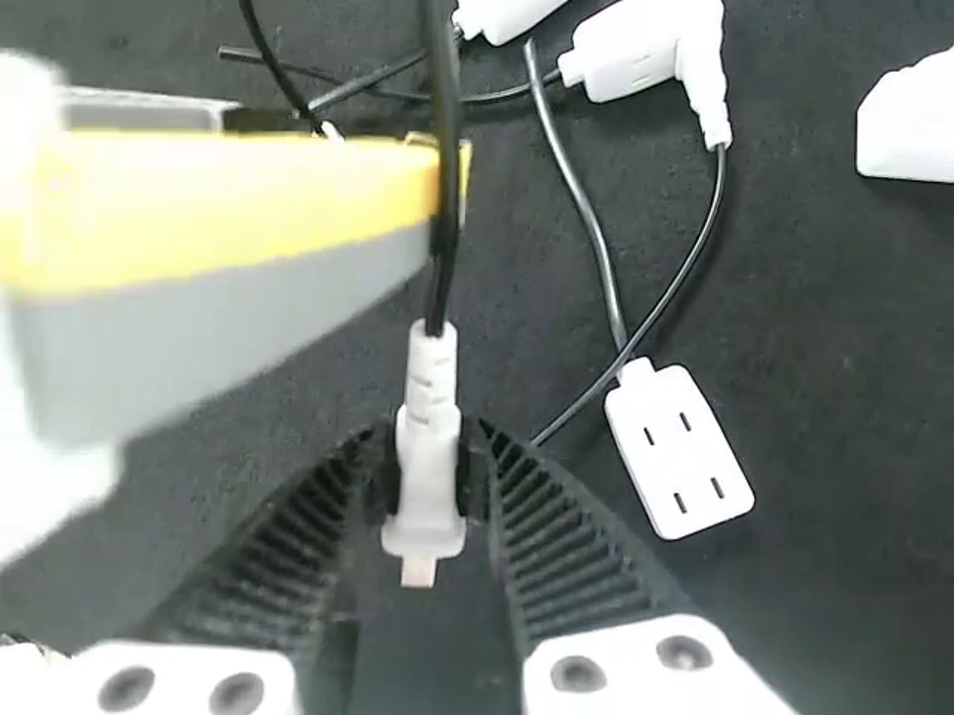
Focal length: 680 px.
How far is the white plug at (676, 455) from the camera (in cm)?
21.2
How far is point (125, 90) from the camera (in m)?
0.300
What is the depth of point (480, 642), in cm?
21.9
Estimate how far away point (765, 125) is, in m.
0.250
